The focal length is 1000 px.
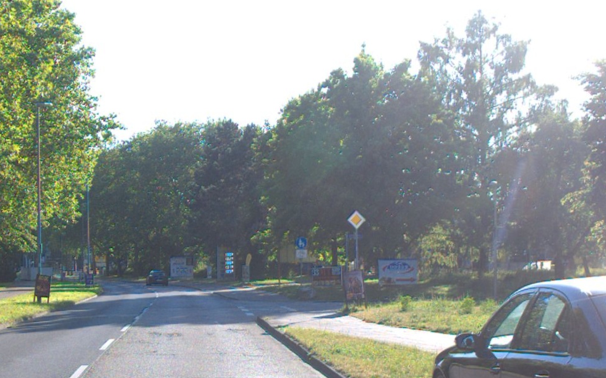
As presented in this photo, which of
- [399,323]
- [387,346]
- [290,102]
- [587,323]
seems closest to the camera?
[587,323]

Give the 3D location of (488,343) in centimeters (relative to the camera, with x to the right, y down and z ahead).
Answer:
(148, 119, 815)

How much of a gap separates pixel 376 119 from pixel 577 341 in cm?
5268

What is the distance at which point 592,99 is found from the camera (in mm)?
34446

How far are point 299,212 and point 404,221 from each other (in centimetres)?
686

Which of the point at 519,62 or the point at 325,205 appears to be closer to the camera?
the point at 325,205

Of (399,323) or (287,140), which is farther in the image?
(287,140)

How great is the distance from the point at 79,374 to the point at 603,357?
388 inches

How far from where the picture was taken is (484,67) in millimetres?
75427

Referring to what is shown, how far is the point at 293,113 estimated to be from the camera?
58.1 m

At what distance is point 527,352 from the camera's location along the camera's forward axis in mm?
7073

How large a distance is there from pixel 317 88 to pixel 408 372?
4700cm

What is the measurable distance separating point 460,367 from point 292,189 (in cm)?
5395

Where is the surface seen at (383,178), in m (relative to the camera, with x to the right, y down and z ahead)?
(4.26, -0.50, 54.12)

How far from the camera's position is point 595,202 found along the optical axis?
32386 mm

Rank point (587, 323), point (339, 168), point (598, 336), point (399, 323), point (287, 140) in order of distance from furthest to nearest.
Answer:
point (287, 140) → point (339, 168) → point (399, 323) → point (587, 323) → point (598, 336)

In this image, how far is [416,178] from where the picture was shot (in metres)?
54.0

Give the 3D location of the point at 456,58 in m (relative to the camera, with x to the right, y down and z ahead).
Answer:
(11.33, -9.23, 76.53)

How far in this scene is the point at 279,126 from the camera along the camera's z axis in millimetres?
57522

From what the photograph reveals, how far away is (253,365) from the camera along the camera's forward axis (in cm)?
1622

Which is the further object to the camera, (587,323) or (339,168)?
(339,168)

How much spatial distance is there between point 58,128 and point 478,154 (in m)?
29.7

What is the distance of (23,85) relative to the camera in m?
32.9
